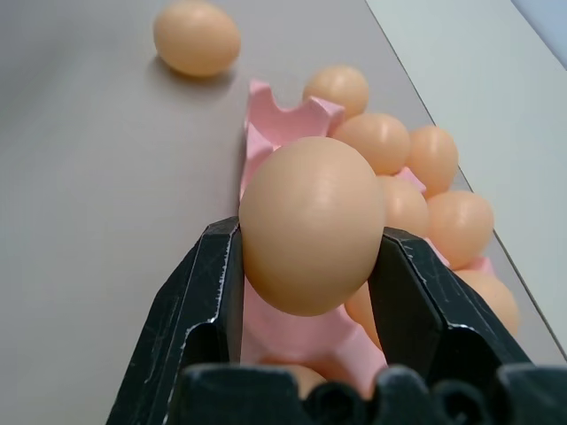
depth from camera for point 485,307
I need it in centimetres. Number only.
6.4

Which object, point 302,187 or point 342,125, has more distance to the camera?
point 342,125

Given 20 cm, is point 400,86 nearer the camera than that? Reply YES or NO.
NO

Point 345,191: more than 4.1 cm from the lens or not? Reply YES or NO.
YES

